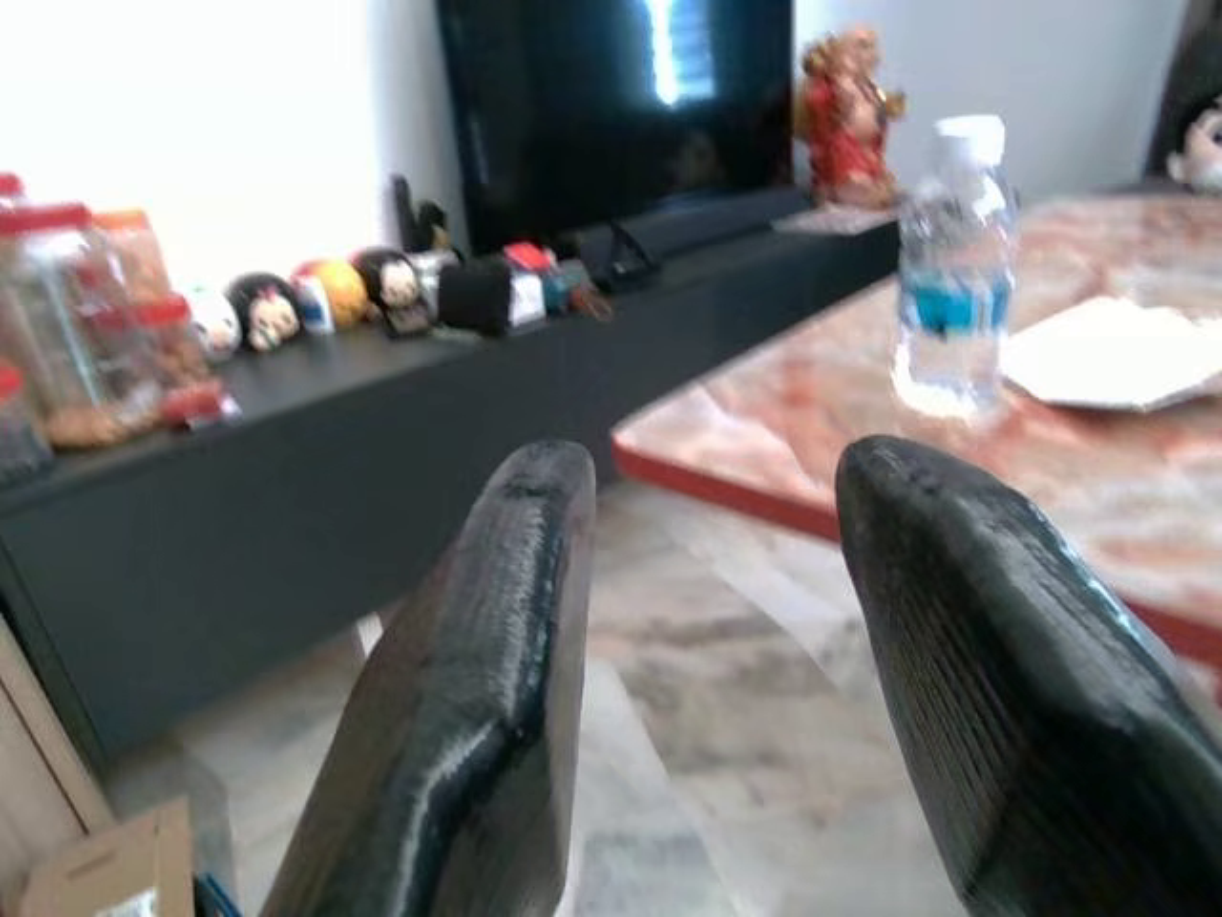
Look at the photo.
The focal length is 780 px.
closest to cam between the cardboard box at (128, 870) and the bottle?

the bottle

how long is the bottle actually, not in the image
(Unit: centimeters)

14.3 cm

